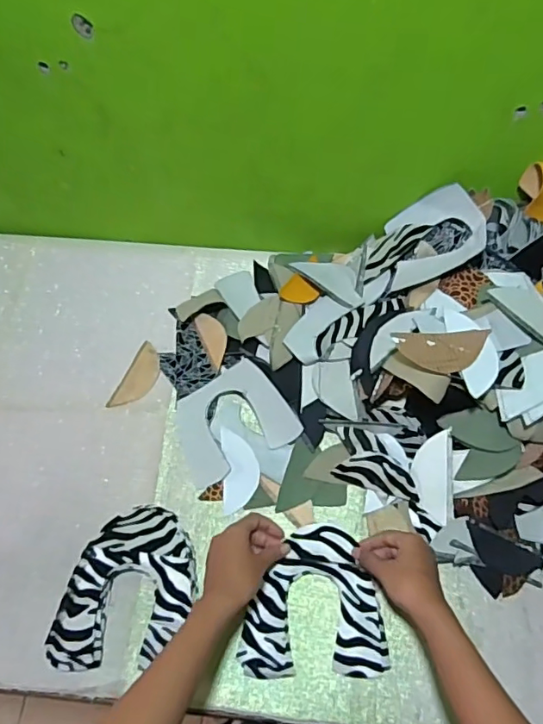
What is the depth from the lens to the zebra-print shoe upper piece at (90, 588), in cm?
61.2
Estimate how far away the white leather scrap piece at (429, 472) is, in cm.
64.8
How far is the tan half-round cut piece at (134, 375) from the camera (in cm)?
74.3
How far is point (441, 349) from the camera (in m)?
0.600
